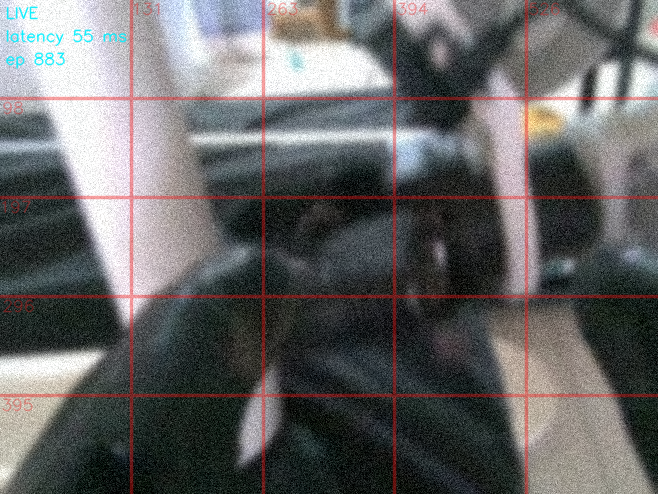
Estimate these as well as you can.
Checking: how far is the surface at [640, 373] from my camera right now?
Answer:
77 millimetres.
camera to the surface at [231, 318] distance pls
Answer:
80 millimetres.
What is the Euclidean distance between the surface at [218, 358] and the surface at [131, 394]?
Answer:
14 millimetres.
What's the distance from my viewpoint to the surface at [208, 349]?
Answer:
73 millimetres.
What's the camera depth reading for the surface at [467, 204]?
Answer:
180 millimetres.
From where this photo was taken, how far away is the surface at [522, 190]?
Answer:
175 millimetres.
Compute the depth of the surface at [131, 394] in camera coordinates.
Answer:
63 millimetres.
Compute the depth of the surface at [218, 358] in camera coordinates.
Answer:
75 millimetres.
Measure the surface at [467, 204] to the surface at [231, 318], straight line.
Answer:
118 millimetres.
